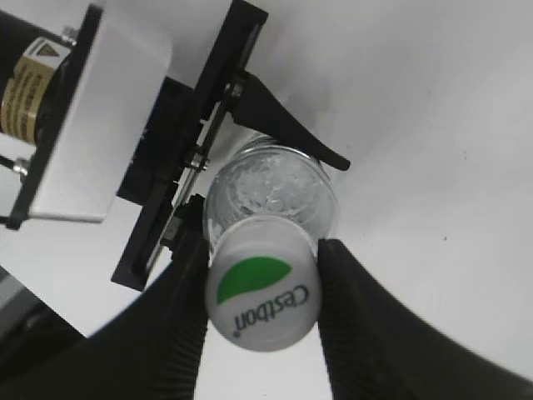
If the photo were read like a map with north at the top, which of the cap at pixel (263, 293) or the bottle at pixel (271, 202) would be further north? Answer in JSON. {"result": "the bottle"}
If the camera moved only as far as the bottle at pixel (271, 202) is away, would it still fall short of the cap at pixel (263, 293)? Answer in JSON. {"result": "no"}
